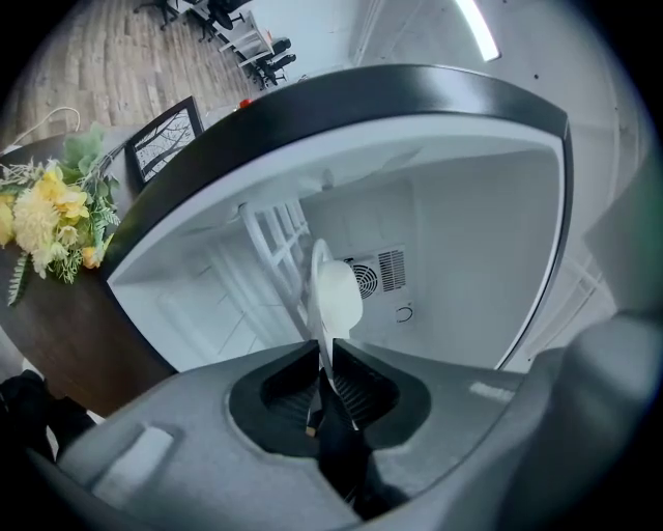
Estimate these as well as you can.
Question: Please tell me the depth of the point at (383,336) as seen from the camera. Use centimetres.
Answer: ~36.4 cm

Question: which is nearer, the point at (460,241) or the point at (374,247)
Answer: The point at (460,241)

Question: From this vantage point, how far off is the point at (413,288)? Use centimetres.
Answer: ~31.5 cm

